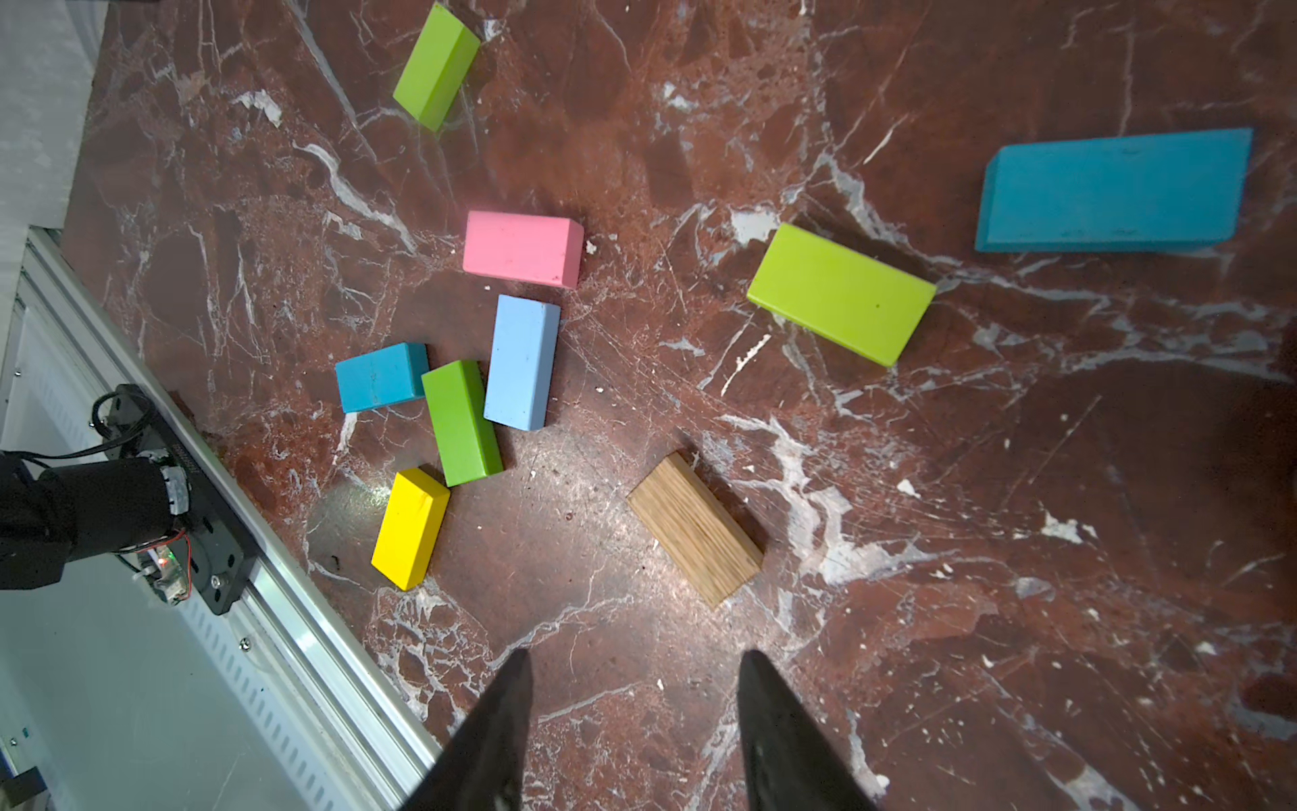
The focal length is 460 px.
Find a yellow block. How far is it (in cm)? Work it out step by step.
Position in the image: (416, 502)
Edge pixels: (393, 582), (426, 474)
Size in the image = sqrt((426 - 393)^2 + (582 - 474)^2) = 113 px
True size: about 6.4 cm
Depth = focal length * true size / size in the image = 460 * 6.4 / 113 = 26.1 cm
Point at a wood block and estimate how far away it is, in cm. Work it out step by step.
Position in the image: (677, 508)
Edge pixels: (667, 551), (722, 506)
Size in the image = sqrt((722 - 667)^2 + (551 - 506)^2) = 71 px
True size: about 3.1 cm
Depth = focal length * true size / size in the image = 460 * 3.1 / 71 = 20.1 cm
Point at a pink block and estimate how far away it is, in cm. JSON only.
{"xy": [515, 246], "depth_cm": 22.4}
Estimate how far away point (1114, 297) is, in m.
0.155
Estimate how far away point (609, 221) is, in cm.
22.2
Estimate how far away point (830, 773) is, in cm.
6.3
